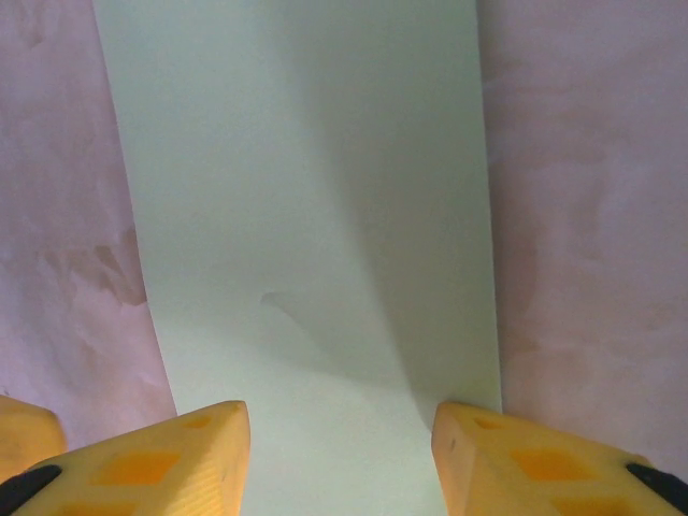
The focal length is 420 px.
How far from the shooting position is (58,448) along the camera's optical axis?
0.135 meters

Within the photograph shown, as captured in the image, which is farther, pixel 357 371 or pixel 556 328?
pixel 357 371

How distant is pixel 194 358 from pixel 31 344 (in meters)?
0.112

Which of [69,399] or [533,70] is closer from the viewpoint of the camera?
[533,70]

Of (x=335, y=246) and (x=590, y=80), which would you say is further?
(x=335, y=246)

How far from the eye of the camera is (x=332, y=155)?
0.089m

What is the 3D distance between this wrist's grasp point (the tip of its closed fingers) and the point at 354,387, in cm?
1.0

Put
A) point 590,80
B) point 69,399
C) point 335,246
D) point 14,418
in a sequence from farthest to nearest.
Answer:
point 69,399 → point 14,418 → point 335,246 → point 590,80

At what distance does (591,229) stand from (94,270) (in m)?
0.151

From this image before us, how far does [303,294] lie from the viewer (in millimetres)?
102

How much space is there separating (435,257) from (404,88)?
0.106 feet

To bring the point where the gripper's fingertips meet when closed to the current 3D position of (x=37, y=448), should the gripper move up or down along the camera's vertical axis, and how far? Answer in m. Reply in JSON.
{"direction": "down", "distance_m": 0.023}

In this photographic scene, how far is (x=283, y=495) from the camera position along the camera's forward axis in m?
0.126

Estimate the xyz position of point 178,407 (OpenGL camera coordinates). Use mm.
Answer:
(-56, -49, -142)

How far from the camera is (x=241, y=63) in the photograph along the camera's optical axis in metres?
0.094

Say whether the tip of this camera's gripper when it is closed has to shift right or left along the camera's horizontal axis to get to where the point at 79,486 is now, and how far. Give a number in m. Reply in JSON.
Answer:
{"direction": "left", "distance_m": 0.038}

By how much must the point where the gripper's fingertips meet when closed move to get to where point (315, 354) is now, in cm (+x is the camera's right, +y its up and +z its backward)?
(-0.8, 1.3, -1.2)

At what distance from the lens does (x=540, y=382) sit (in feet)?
0.261

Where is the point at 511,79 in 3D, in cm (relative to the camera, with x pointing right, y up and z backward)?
(2.7, 3.0, -6.9)

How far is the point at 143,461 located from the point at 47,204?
0.124 meters

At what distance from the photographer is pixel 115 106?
0.391 feet

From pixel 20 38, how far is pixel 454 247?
0.151 m

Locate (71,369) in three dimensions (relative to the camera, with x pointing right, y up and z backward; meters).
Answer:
(-0.115, -0.045, -0.176)

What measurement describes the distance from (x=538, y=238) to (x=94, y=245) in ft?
0.453

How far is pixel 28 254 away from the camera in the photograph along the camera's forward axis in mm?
169

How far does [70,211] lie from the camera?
14.5 cm

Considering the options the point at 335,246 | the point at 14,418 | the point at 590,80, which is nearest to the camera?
the point at 590,80
